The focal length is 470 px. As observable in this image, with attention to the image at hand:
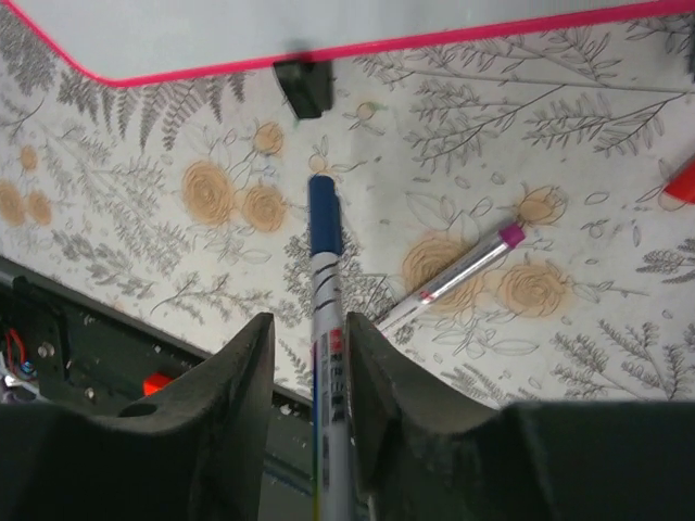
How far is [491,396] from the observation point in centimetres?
24.7

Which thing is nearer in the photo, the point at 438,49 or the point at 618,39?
the point at 618,39

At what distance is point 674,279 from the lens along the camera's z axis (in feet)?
0.652

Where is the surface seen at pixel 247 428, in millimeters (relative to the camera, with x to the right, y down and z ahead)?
(-18, 31, 84)

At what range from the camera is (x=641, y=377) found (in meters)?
0.215

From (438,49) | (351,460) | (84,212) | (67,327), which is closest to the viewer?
(351,460)

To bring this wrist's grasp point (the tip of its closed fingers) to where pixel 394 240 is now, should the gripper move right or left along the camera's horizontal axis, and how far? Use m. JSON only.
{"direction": "right", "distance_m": 0.036}

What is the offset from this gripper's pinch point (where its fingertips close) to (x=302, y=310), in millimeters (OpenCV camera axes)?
(-15, 10, 131)

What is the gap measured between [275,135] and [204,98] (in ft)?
0.165

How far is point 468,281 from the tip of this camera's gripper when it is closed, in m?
0.111

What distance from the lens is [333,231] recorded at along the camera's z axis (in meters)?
0.162

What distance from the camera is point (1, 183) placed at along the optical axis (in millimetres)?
365

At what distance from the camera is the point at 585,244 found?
0.208 metres

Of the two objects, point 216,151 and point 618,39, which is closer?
point 618,39

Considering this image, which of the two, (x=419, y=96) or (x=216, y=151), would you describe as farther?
(x=216, y=151)

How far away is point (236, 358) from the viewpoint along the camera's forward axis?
99mm

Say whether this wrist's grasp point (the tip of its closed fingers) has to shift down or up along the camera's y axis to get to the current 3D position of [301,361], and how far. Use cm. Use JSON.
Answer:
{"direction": "down", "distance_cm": 4.3}

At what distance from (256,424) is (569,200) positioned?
0.166 m

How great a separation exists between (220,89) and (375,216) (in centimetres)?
11.2

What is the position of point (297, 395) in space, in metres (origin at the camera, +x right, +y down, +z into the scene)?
(-0.033, 0.088, 0.303)

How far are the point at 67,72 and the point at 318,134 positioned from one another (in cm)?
19.0

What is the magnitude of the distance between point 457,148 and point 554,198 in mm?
46

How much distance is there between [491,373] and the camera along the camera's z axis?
0.798 ft

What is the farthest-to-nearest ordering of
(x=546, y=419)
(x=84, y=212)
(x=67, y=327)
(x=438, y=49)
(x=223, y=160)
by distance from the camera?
(x=67, y=327), (x=84, y=212), (x=223, y=160), (x=438, y=49), (x=546, y=419)

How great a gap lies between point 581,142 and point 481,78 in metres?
0.048

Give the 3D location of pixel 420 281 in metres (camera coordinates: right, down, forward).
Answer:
(0.037, 0.011, 0.244)

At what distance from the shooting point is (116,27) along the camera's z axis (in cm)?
21.5
